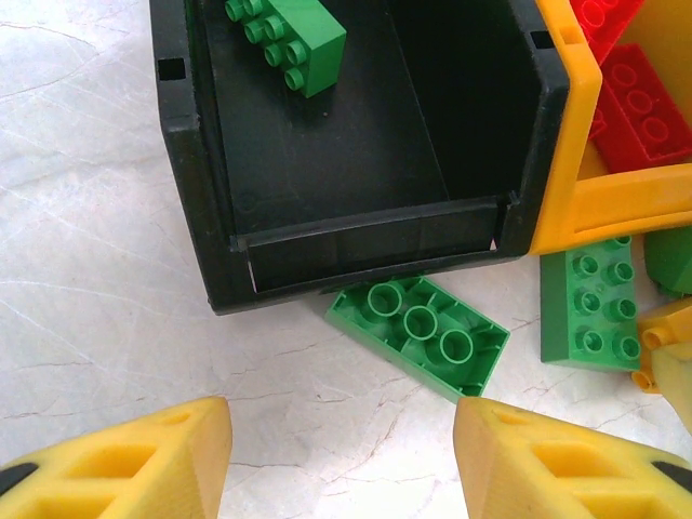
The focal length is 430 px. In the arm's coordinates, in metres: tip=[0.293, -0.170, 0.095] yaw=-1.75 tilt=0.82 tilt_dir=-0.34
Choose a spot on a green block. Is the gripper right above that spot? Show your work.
Green block: pixel (414, 324)
Spot straight below the gripper: (309, 420)
Error right in the image ≈ 0.038 m
Error up in the image ≈ 0.034 m
Image right, in the arm's axes = (cos(yaw), sin(yaw)) = (cos(-1.75), sin(-1.75)) = (-0.178, -0.984)
Image up, in the arm's axes = (-sin(yaw), cos(yaw)) = (0.984, -0.178)
Move = error right × image right + error up × image up = 0.038 × (-0.178, -0.984) + 0.034 × (0.984, -0.178) = (0.027, -0.043) m
Goal = tip + move = (0.293, -0.170) + (0.027, -0.043) = (0.320, -0.213) m
Length of the move = √(0.027² + (-0.043)²) = 0.051 m
Lined up (within 0.02 m)? 0.051 ≥ 0.02, so no
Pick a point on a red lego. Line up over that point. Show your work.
Red lego: pixel (647, 134)
Spot straight below the gripper: (309, 420)
Error right in the image ≈ 0.153 m
Error up in the image ≈ 0.124 m
Image right, in the arm's axes = (cos(yaw), sin(yaw)) = (cos(-1.75), sin(-1.75)) = (-0.178, -0.984)
Image up, in the arm's axes = (-sin(yaw), cos(yaw)) = (0.984, -0.178)
Move = error right × image right + error up × image up = 0.153 × (-0.178, -0.984) + 0.124 × (0.984, -0.178) = (0.095, -0.173) m
Goal = tip + move = (0.293, -0.170) + (0.095, -0.173) = (0.388, -0.343) m
Length of the move = √(0.095² + (-0.173)²) = 0.197 m
Lined up before moving (within 0.02 m)? 0.197 ≥ 0.02, so no
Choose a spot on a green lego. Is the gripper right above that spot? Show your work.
Green lego: pixel (587, 287)
Spot straight below the gripper: (309, 420)
Error right in the image ≈ 0.114 m
Error up in the image ≈ 0.051 m
Image right, in the arm's axes = (cos(yaw), sin(yaw)) = (cos(-1.75), sin(-1.75)) = (-0.178, -0.984)
Image up, in the arm's axes = (-sin(yaw), cos(yaw)) = (0.984, -0.178)
Move = error right × image right + error up × image up = 0.114 × (-0.178, -0.984) + 0.051 × (0.984, -0.178) = (0.030, -0.121) m
Goal = tip + move = (0.293, -0.170) + (0.030, -0.121) = (0.323, -0.291) m
Length of the move = √(0.030² + (-0.121)²) = 0.125 m
Lined up (within 0.02 m)? 0.125 ≥ 0.02, so no
